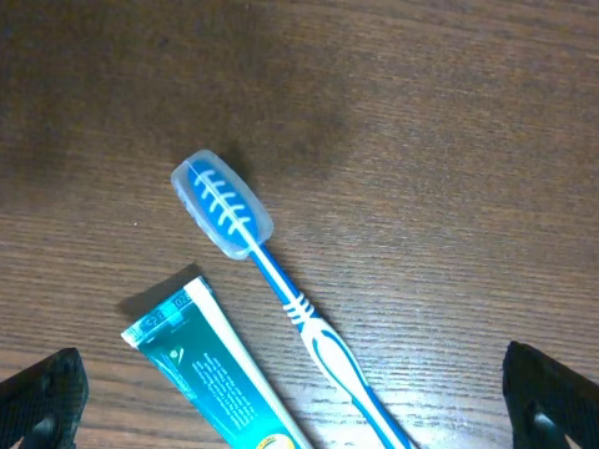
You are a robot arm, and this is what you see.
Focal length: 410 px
estimated depth of the spot at (436,232):
6.4 inches.
the spot at (6,232) distance from lens:
5.4 inches.
estimated depth of the spot at (91,221):
5.6 inches.
range the spot at (76,333) to the spot at (283,35):
5.2 inches.
the spot at (428,146) z-depth:
6.2 inches.
